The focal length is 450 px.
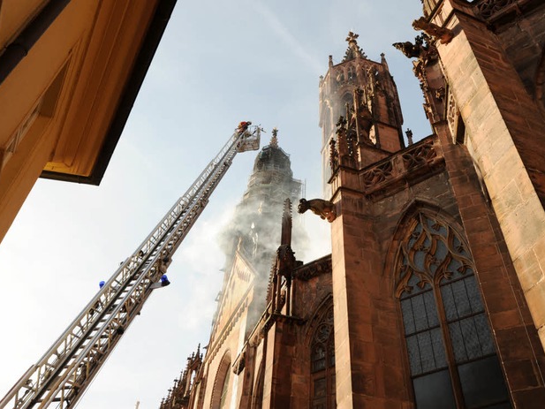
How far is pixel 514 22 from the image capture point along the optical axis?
7395 mm

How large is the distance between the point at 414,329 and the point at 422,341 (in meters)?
0.24

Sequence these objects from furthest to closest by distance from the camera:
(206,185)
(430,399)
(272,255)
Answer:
(272,255), (206,185), (430,399)

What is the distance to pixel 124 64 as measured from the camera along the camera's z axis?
207 inches

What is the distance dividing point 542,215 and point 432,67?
711cm

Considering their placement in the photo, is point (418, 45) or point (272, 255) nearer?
point (418, 45)

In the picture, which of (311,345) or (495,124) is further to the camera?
(311,345)

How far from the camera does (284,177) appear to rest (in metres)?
41.9

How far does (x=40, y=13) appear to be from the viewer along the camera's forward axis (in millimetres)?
2997

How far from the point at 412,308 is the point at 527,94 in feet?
12.3

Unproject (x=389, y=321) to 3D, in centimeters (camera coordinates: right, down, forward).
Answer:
(199, 199, 766)

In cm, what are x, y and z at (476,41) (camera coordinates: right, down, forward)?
(297, -238, 658)

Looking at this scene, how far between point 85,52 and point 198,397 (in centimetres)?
2000

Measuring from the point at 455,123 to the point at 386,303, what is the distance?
3.31m

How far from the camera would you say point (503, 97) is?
556 cm

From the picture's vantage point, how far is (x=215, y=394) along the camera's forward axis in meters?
19.8

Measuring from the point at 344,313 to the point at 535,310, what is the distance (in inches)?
158

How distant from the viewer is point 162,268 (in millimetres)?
10658

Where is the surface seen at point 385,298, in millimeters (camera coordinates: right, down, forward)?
(1988, 1646, 7951)

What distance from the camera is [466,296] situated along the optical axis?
277 inches

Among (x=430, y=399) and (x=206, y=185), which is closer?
(x=430, y=399)

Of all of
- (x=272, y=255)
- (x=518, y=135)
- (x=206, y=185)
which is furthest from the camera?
(x=272, y=255)

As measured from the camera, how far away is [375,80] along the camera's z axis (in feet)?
47.6
